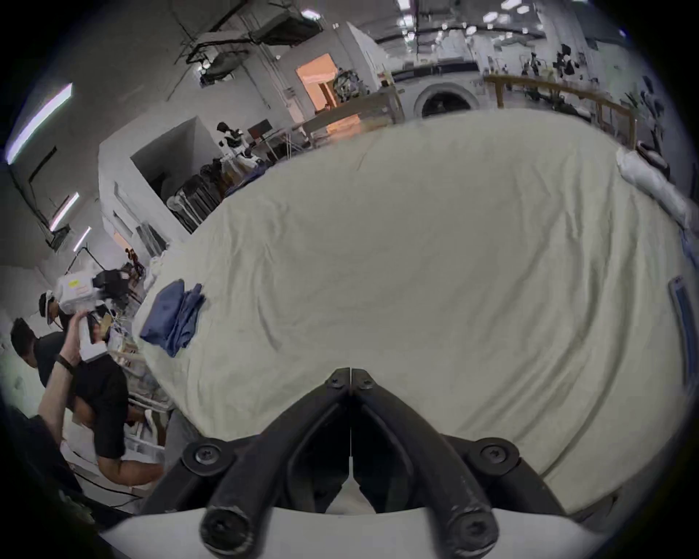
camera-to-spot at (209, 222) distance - 833 mm
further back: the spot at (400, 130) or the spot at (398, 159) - the spot at (400, 130)
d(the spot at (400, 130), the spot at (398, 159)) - 337 mm
